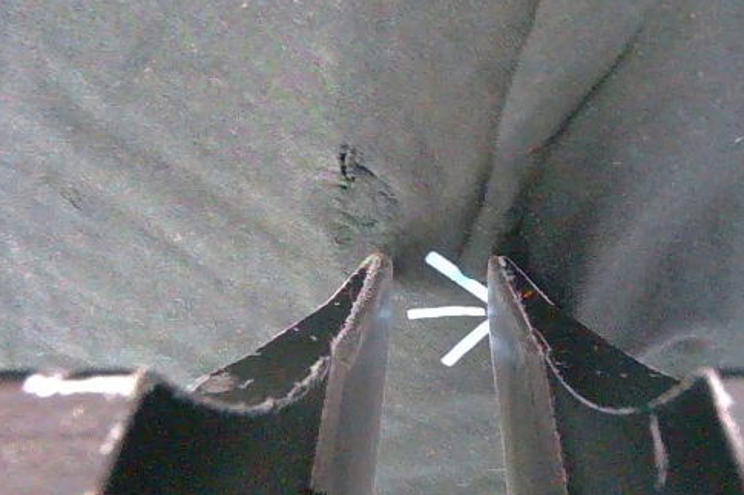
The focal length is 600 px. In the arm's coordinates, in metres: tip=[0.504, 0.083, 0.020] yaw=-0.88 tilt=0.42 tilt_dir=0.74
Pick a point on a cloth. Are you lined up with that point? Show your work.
Cloth: at (178, 45)
Spot straight below the gripper: (438, 251)
Offset right in the image: about -0.058 m
Offset up in the image: about 0.054 m
Image right, in the arm's axes = (cos(yaw), sin(yaw)) = (cos(-0.88), sin(-0.88)) = (0.637, -0.771)
Image up, in the arm's axes = (-sin(yaw), cos(yaw)) = (0.771, 0.637)
Move = offset right * image right + offset up * image up = -0.058 * (0.637, -0.771) + 0.054 * (0.771, 0.637) = (0.005, 0.079) m
New position = tip + move = (0.504, 0.083) + (0.005, 0.079) = (0.509, 0.162) m
Length of the move = sqrt(0.005^2 + 0.079^2) = 0.079 m
Lined up (within 0.02 m)? 0.079 >= 0.02, so no
